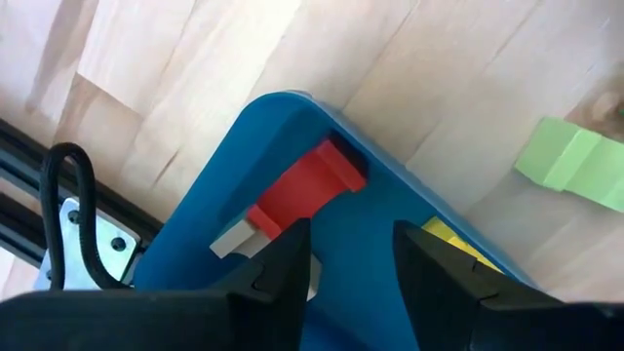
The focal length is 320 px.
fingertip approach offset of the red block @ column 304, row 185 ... 2 inches
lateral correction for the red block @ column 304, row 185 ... Left
